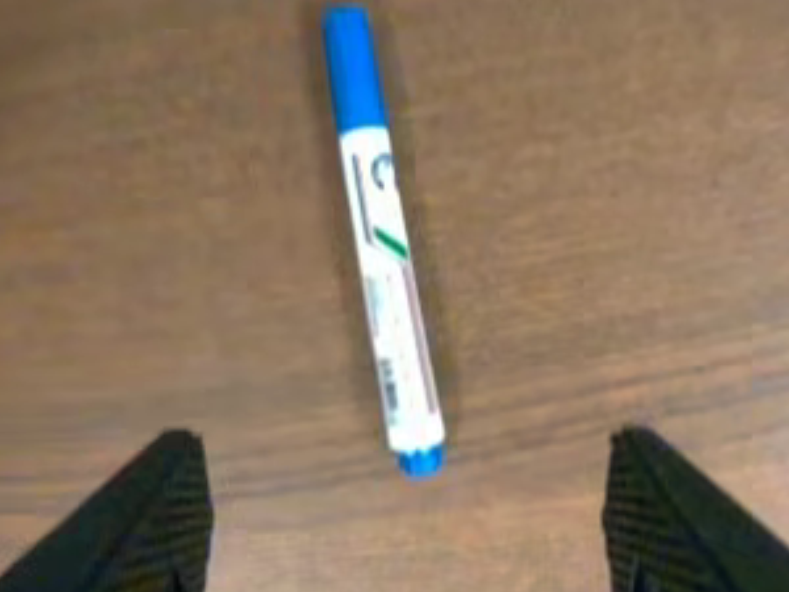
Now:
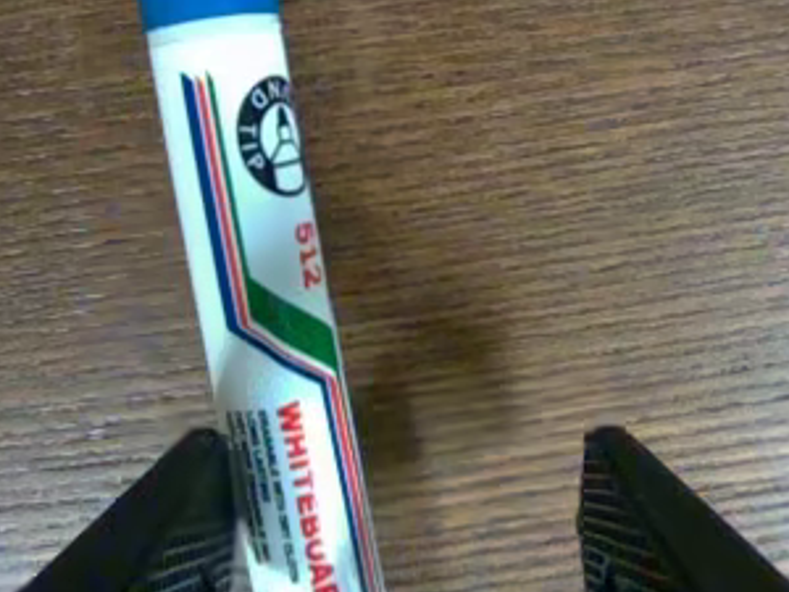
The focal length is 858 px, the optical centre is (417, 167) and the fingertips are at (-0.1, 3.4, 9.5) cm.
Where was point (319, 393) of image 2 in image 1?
[400, 269]
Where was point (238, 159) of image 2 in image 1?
[372, 179]
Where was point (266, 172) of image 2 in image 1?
[380, 185]
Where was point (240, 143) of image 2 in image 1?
[371, 175]
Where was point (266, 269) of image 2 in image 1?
[382, 219]
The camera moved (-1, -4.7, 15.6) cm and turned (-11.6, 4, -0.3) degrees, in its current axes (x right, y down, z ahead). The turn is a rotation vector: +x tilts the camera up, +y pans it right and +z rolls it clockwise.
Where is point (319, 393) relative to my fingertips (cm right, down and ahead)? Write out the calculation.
In image 1: (400, 269)
Lens distortion: small
Corrected for the turn = (400, 269) rotated by (11.6, -4, 0.3) degrees = (340, 94)
Parallax in y = 94 - 393 = -299 px
Pixels from centre = 94 - 167 = -73 px
Depth = (focal length · move down - pixels from centre · move ahead) / parallax = (858 · (-4.7) - (-73) · 15.6) / (-299) = (-4032.6 - (-1138.8)) / (-299) = -2893.8 / (-299) = 9.7 cm
Right of the camera = (x - centre x) · depth / focal length = (319 - 417) · 9.7 / 858 = -1.1 cm
Down from the camera = (y - centre y) · depth / focal length = (393 - 167) · 9.7 / 858 = 2.6 cm
Offset = (right, down, depth) - fingertips = (-1.1, 2.6, 9.7) - (-0.1, 3.4, 9.5) = (-1.0, -0.8, 0.2) cm
Between the fingers? yes
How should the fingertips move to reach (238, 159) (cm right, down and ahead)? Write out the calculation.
In image 1: (372, 179)
Lens distortion: small
Corrected for the turn = (372, 179) rotated by (11.6, -4, 0.3) degrees = (310, 2)
Parallax in y = 2 - 159 = -157 px
Pixels from centre = 2 - 167 = -165 px
Depth = (focal length · move down - pixels from centre · move ahead) / parallax = (858 · (-4.7) - (-165) · 15.6) / (-157) = (-4032.6 - (-2574)) / (-157) = -1458.6 / (-157) = 9.3 cm
Right of the camera = (x - centre x) · depth / focal length = (238 - 417) · 9.3 / 858 = -1.9 cm
Down from the camera = (y - centre y) · depth / focal length = (159 - 167) · 9.3 / 858 = -0.1 cm
Offset = (right, down, depth) - fingertips = (-1.9, -0.1, 9.3) - (-0.1, 3.4, 9.5) = (-1.8, -3.5, -0.2) cm
Between the fingers? no
